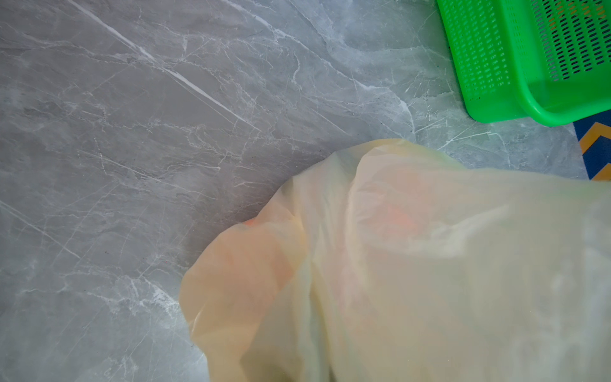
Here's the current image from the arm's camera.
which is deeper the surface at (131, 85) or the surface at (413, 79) the surface at (413, 79)
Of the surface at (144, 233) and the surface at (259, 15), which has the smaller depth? the surface at (144, 233)
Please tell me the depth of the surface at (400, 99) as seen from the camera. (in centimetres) 33.7 cm
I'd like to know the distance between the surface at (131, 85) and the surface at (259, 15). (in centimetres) 18.6 cm
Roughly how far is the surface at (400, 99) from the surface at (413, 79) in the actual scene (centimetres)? 4.2 cm
